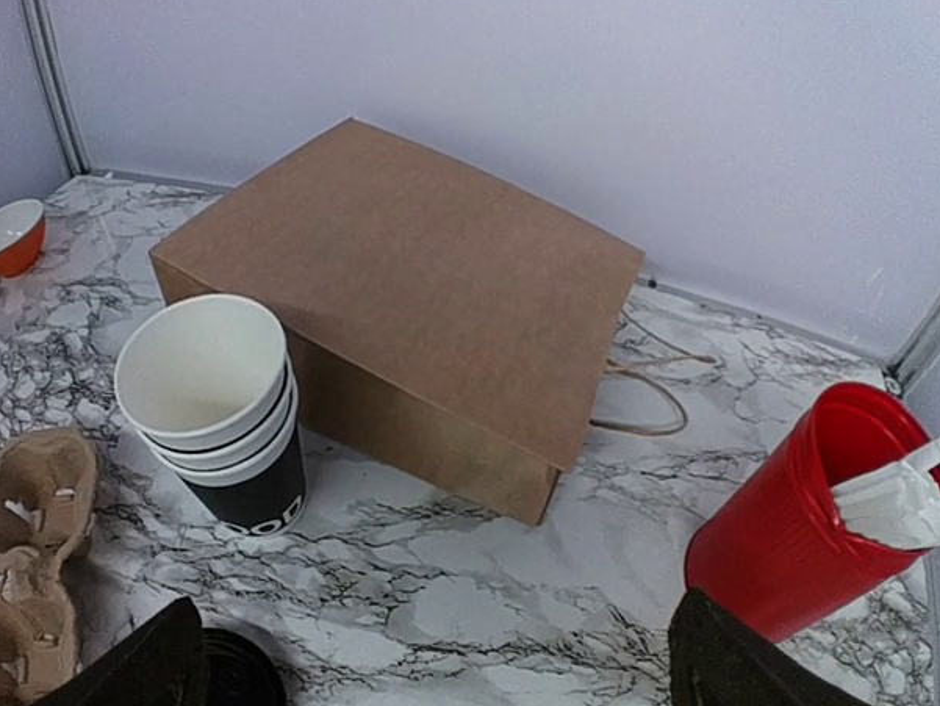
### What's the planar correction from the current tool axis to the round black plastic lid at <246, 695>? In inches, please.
4.2 inches left and 7.6 inches down

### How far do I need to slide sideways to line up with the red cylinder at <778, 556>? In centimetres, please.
17.7 centimetres right

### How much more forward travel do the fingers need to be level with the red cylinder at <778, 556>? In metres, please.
0.098 metres

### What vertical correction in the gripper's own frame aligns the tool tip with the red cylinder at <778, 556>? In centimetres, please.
10.0 centimetres down

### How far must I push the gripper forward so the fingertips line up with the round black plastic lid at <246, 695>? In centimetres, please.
8.5 centimetres

